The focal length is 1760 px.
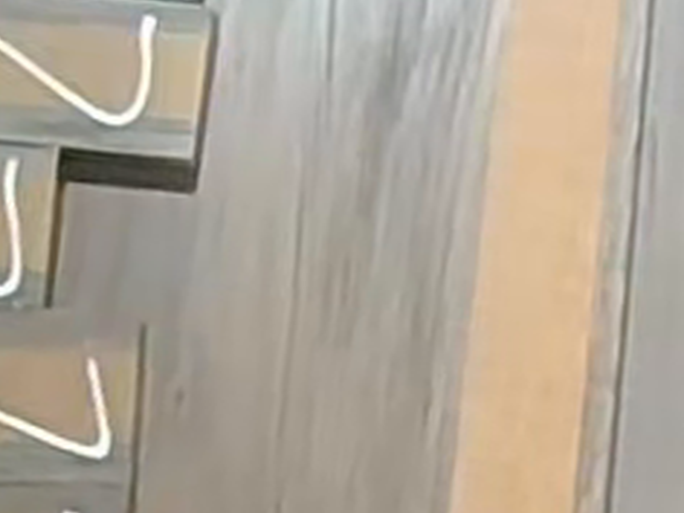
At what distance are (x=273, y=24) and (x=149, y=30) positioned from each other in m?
0.03

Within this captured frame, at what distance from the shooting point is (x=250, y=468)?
414mm

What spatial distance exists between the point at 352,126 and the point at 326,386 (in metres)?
0.07

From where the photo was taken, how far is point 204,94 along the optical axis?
1.415 feet

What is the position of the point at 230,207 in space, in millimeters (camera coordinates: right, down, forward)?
(-27, -12, 429)

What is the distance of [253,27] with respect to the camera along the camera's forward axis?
437mm

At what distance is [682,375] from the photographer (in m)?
0.41

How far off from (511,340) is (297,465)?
58mm

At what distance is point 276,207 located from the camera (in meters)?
0.43

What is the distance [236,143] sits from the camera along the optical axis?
0.43m

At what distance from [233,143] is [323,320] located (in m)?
0.05

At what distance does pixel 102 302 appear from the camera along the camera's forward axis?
421 millimetres

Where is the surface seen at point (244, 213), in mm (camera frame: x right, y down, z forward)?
(-23, -11, 429)

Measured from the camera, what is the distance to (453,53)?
1.438 feet

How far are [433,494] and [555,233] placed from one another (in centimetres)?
6.7

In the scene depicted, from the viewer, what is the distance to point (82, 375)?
1.362 ft

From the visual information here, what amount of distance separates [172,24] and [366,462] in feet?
0.38

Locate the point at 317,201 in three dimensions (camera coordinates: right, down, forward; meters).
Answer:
(-0.006, -0.013, 0.431)
